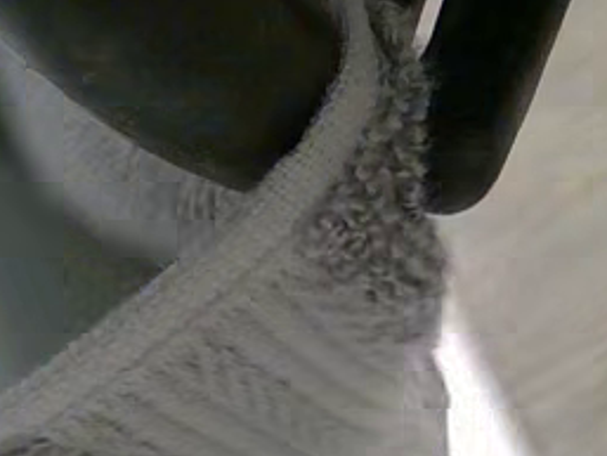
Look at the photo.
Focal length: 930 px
What's the camera depth reading for the spot at pixel x=516, y=320? Give it in cm. Use a full sentence.

The camera sees the spot at pixel x=516, y=320 at a depth of 72.0 cm.

If I'm looking through this camera, how far away is the spot at pixel x=471, y=303? Give it in cm. Use a full sentence.

From where the picture was taken, the spot at pixel x=471, y=303 is about 75.0 cm away.

Estimate depth: the spot at pixel x=589, y=199. Give it in cm. Use a full sentence.

From the look of it, the spot at pixel x=589, y=199 is 71.0 cm from the camera.

How far does the camera sit from the spot at pixel x=596, y=64? Give it in cm. Use a full sentence.

The estimated depth of the spot at pixel x=596, y=64 from the camera is 74.1 cm.

